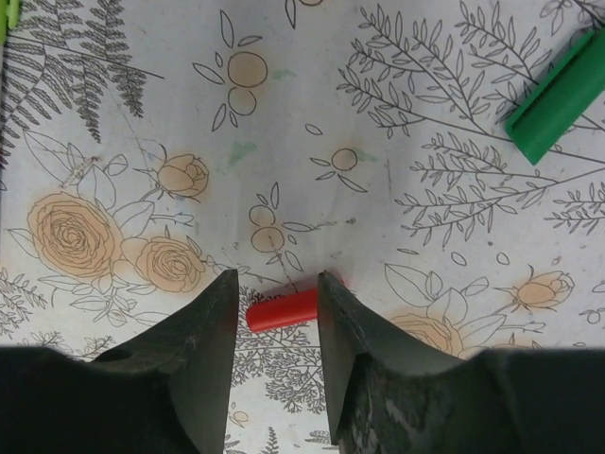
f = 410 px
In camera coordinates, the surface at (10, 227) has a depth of 16.2 cm.
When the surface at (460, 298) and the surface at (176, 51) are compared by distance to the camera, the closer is the surface at (176, 51).
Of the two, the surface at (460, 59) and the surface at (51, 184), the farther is the surface at (51, 184).
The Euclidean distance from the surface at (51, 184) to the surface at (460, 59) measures 15.0 cm.
